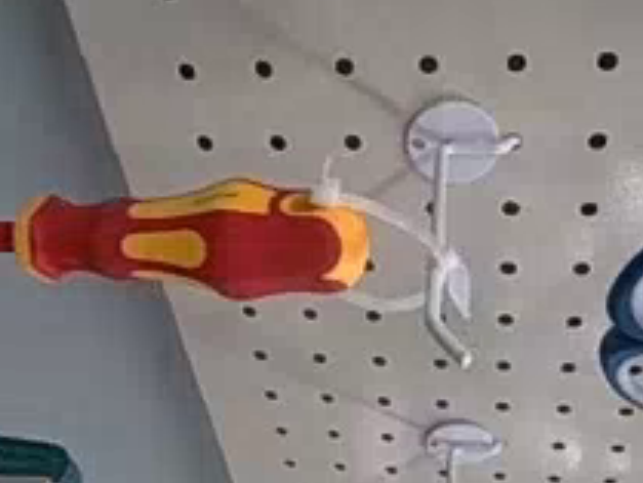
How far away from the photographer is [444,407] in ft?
1.070

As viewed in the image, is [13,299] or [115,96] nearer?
[115,96]

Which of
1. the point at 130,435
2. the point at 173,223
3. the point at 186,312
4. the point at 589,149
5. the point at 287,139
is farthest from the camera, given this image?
the point at 130,435

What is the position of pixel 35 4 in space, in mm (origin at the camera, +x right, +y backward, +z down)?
(-116, -280, -97)

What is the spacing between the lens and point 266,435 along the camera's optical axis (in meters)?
0.368

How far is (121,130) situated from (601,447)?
0.268 m

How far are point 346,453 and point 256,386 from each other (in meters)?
0.066

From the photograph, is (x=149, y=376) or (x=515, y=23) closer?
(x=515, y=23)

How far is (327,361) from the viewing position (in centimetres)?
32.1

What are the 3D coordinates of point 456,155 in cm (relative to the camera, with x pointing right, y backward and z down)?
(4.9, -23.7, -3.1)

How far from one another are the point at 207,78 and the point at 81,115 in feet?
0.310

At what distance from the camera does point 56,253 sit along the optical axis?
0.194 m

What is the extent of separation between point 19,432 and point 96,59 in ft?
1.122

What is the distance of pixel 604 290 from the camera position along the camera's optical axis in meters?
0.264

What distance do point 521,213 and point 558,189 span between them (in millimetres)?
17

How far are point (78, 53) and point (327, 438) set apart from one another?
22.4 cm

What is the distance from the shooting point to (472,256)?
0.267 metres

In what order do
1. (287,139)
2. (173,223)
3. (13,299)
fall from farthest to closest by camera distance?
(13,299), (287,139), (173,223)

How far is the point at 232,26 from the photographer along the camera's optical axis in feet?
0.750

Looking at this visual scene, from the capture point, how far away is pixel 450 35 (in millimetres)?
214

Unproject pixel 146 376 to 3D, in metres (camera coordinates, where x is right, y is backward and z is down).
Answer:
(-0.106, -0.421, 0.083)

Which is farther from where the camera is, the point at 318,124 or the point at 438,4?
the point at 318,124

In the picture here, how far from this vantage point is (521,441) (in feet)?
1.085
